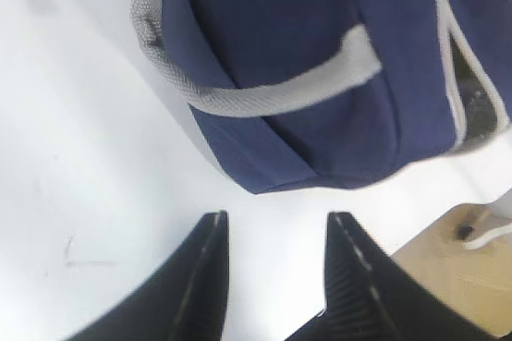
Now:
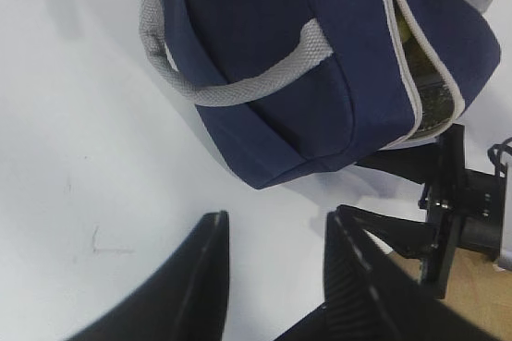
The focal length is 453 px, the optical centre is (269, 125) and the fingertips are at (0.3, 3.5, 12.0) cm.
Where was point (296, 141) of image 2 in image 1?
[310, 154]
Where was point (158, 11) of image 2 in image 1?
out of view
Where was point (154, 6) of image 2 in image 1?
out of view
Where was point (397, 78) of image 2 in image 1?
[444, 93]
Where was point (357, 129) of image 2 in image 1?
[400, 157]
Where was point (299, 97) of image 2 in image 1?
[329, 112]
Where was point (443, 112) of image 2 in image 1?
[476, 125]
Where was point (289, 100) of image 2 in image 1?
[315, 113]
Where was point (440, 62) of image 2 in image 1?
[484, 74]
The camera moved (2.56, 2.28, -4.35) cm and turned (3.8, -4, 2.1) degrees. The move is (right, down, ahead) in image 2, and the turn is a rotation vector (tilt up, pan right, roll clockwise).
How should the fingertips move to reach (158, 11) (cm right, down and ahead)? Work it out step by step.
Match in image 1: out of view, so can't triangulate
Depth: about 28.4 cm
Right of the camera = (x - centre x) * depth / focal length = (158 - 269) * 28.4 / 453 = -7.0 cm
Down from the camera = (y - centre y) * depth / focal length = (11 - 125) * 28.4 / 453 = -7.1 cm
From the fingertips = (right, down, depth) - fingertips = (-7.0, -7.1, 28.4) - (0.3, 3.5, 12.0) = (-7.3, -10.6, 16.4) cm
Between the fingers? no
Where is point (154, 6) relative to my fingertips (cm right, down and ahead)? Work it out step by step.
Match in image 1: out of view, so can't triangulate
Depth: about 28.1 cm
Right of the camera = (x - centre x) * depth / focal length = (154 - 269) * 28.1 / 453 = -7.1 cm
Down from the camera = (y - centre y) * depth / focal length = (6 - 125) * 28.1 / 453 = -7.4 cm
From the fingertips = (right, down, depth) - fingertips = (-7.1, -7.4, 28.1) - (0.3, 3.5, 12.0) = (-7.4, -10.9, 16.1) cm
Between the fingers? no
